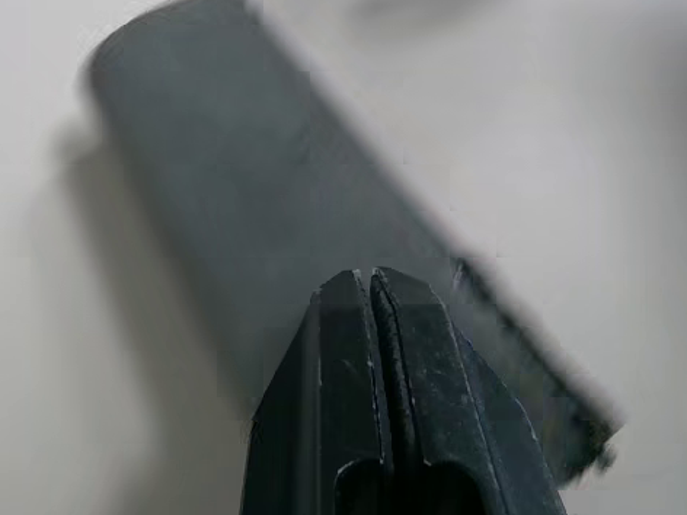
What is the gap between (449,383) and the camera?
0.067 m

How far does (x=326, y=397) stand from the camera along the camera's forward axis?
0.065 meters

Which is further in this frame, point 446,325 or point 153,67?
point 153,67

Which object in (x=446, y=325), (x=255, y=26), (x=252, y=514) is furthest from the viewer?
(x=255, y=26)

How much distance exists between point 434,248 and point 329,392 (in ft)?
0.187

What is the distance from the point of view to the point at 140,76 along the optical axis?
143 mm

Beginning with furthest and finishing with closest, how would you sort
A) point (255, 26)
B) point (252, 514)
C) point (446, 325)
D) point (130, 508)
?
point (255, 26) > point (130, 508) > point (446, 325) > point (252, 514)

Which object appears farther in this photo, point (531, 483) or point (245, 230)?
point (245, 230)

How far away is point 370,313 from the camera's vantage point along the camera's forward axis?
85 mm

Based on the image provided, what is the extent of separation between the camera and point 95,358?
139 mm

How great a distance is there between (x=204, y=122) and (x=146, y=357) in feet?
0.195

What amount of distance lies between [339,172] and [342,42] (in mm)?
107

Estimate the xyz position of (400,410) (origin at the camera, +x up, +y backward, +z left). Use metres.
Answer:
(-0.017, -0.064, -0.006)

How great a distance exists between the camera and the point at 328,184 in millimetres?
125

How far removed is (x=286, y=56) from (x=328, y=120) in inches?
1.00

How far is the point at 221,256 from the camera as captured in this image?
0.119 metres

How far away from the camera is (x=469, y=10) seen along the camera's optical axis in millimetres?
230

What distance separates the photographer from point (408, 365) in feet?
0.223

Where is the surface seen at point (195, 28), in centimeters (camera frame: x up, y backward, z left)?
(6.2, -15.0, 4.0)

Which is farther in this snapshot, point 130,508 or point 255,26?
point 255,26

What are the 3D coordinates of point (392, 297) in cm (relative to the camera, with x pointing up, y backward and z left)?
(-0.6, -8.3, -0.7)

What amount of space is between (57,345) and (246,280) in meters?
0.060
